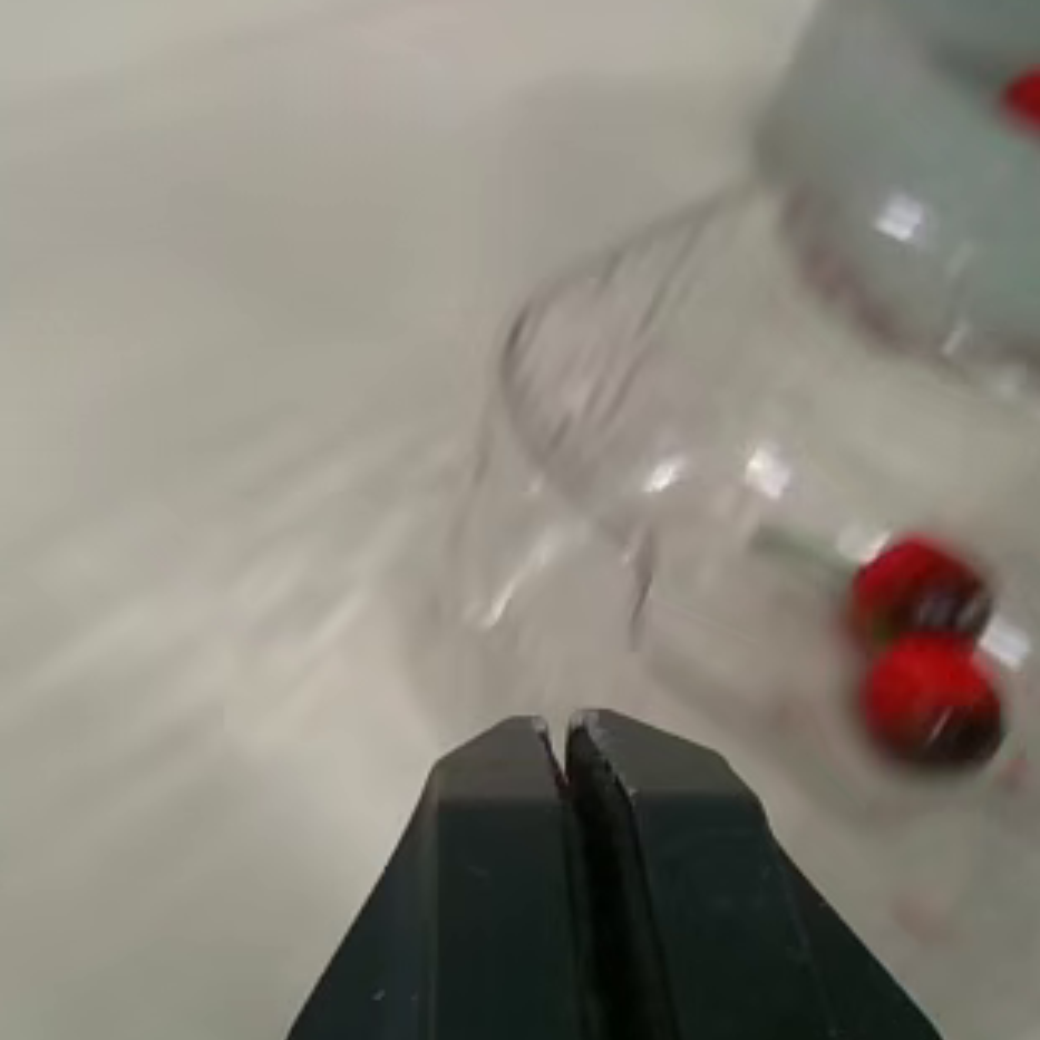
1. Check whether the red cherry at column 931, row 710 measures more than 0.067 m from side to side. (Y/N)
N.
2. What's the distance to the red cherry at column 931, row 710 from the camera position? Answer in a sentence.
The red cherry at column 931, row 710 lies at roughly 285 mm from the camera.
